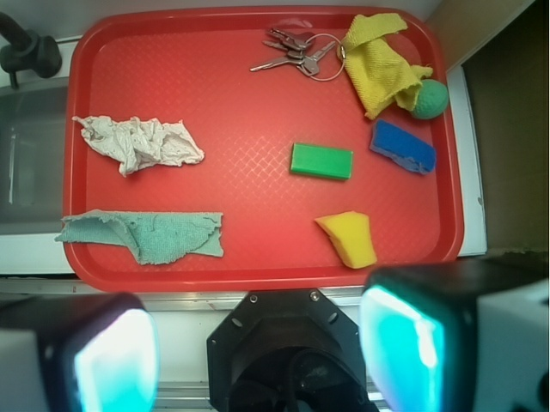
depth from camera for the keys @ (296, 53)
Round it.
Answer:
0.30 m.
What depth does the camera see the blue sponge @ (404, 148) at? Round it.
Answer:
0.28 m.
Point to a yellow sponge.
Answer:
(349, 240)
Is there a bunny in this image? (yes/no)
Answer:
No.
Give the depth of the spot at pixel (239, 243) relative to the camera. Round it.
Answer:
0.29 m.
